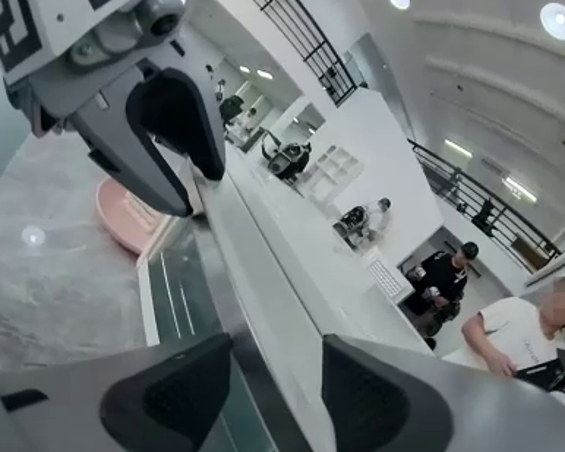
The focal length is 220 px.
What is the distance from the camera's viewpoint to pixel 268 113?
17.992 feet

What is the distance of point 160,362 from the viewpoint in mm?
64

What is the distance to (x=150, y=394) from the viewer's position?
0.048 meters

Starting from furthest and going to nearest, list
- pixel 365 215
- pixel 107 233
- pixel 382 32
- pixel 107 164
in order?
pixel 382 32 → pixel 365 215 → pixel 107 233 → pixel 107 164

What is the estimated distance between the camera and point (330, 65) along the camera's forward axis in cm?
441.5

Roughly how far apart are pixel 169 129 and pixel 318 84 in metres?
5.443

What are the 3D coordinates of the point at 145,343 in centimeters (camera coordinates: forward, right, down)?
(26.1, -19.3, 16.7)

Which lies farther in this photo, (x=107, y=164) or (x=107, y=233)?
(x=107, y=233)

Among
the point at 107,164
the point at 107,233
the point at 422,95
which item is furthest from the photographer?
the point at 422,95

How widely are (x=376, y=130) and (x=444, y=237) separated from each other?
2534 mm

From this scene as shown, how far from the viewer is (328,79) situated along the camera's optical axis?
4660mm

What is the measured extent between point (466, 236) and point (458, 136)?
3.367 metres

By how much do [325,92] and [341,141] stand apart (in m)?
1.373

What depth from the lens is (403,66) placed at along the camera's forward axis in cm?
439.9

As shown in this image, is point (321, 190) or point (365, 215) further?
point (321, 190)

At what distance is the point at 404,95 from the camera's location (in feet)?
16.540

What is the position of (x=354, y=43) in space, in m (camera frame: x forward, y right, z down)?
(4.178, 1.722, -4.317)

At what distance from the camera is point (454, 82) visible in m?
3.921

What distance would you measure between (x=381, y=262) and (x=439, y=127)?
612.6 centimetres

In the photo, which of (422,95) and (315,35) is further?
(422,95)

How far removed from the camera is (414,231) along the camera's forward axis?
321.9 cm

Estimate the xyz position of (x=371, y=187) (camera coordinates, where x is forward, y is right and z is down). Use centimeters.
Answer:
(375.2, 158.3, -68.0)

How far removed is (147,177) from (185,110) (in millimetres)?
66
